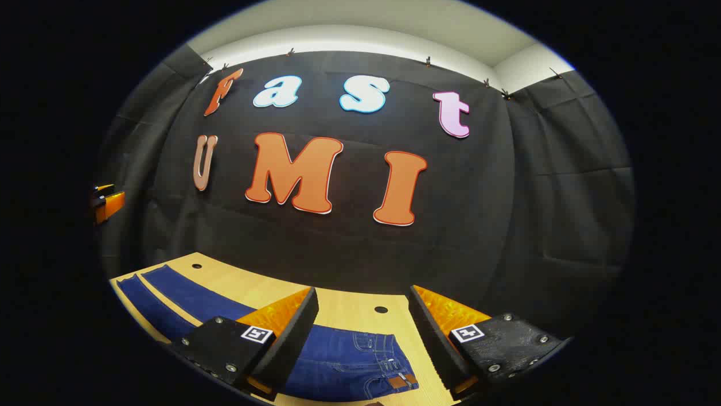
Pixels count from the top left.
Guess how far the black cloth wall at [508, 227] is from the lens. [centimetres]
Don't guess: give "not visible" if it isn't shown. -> 70.5 cm
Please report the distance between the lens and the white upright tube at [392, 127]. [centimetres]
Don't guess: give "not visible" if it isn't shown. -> not visible
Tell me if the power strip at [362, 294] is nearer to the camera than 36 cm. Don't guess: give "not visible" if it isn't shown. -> not visible
